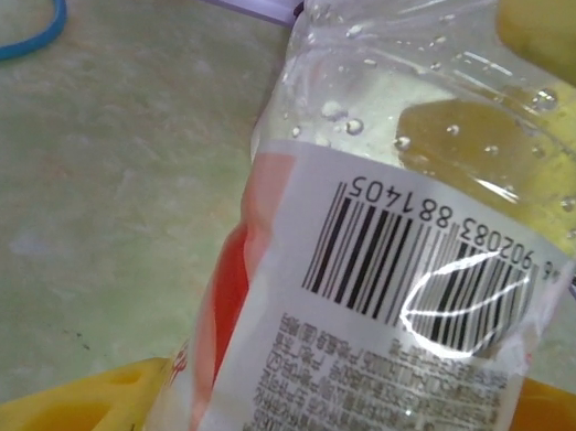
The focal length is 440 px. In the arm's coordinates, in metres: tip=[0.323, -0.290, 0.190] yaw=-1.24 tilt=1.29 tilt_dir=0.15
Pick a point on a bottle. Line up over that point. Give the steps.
Bottle: at (387, 318)
Spot straight below the gripper: (298, 352)
Gap right in the picture ≈ -0.015 m (measured parallel to the ground, though from here the point appears right of the landing spot)
Gap up in the picture ≈ -0.016 m (measured parallel to the ground, though from here the point appears above the landing spot)
Picture right, in the arm's axes = (cos(yaw), sin(yaw)) = (cos(-1.24), sin(-1.24)) = (0.325, -0.946)
Picture up, in the arm's axes = (-sin(yaw), cos(yaw)) = (0.946, 0.325)
Move = gap right × picture right + gap up × picture up = -0.015 × (0.325, -0.946) + (-0.016) × (0.946, 0.325) = (-0.020, 0.009) m
New position = tip + move = (0.323, -0.290) + (-0.020, 0.009) = (0.303, -0.281) m
Distance to move = √((-0.020)² + 0.009²) = 0.022 m
Lined up to begin with (within 0.02 m)? 0.022 ≥ 0.02, so no
